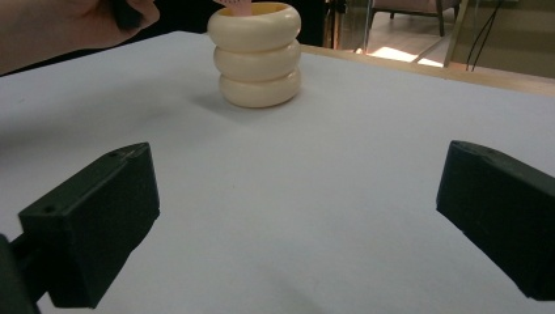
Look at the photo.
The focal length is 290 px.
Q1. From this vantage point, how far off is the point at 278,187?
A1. Close to 22.7 centimeters.

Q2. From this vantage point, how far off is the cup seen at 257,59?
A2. Close to 29.9 centimeters.

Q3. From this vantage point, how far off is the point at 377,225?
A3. Close to 19.0 centimeters.

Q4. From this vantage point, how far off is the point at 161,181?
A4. Close to 24.3 centimeters.

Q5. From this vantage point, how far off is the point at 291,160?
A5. Close to 25.4 centimeters.

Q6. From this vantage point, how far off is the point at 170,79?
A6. Close to 43.6 centimeters.

